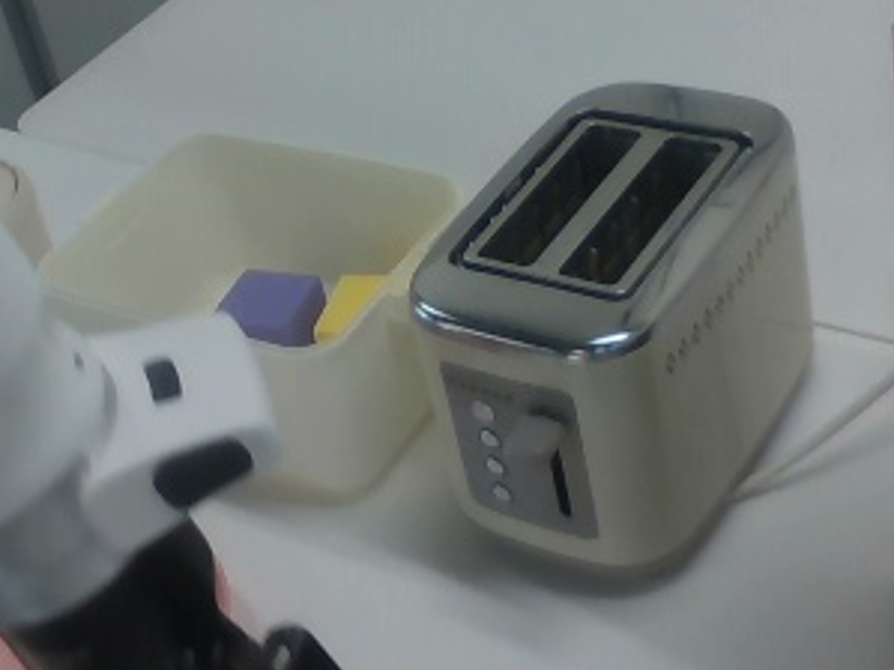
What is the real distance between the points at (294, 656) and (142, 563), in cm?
6.7
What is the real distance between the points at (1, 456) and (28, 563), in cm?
4.3
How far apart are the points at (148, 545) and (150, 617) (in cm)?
2.6
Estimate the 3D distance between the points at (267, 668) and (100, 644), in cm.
5.9
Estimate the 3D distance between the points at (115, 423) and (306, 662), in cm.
11.8
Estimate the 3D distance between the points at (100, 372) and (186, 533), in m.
0.078
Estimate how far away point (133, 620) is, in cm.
61.4
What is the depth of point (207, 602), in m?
0.641
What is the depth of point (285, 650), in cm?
63.3
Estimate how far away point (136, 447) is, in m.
0.581
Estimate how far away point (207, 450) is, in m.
0.586
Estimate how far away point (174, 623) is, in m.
0.627
